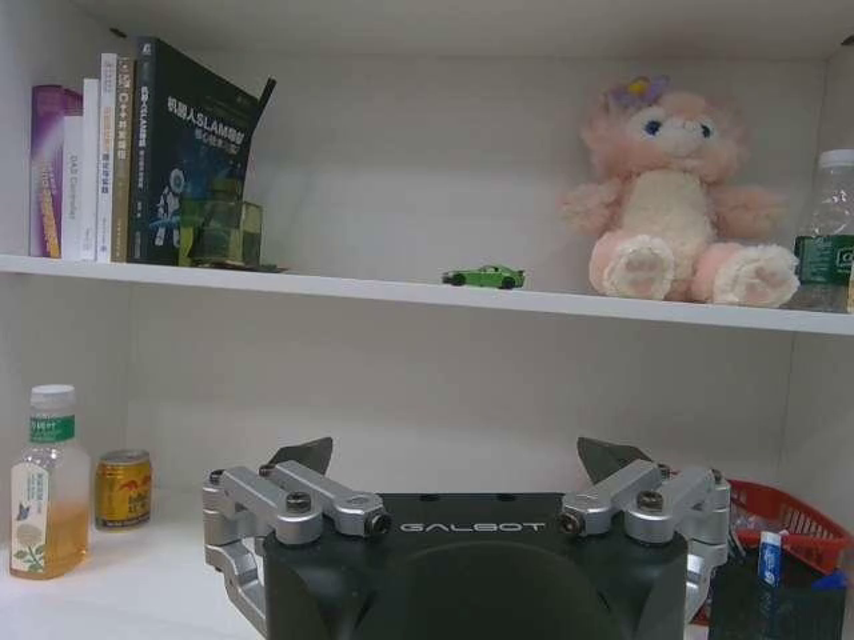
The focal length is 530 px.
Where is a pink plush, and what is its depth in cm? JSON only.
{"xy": [674, 200], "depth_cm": 57.1}
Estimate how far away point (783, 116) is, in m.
0.67
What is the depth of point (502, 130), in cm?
72.1
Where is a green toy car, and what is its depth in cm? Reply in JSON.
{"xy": [483, 276], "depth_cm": 51.9}
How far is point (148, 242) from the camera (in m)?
0.61
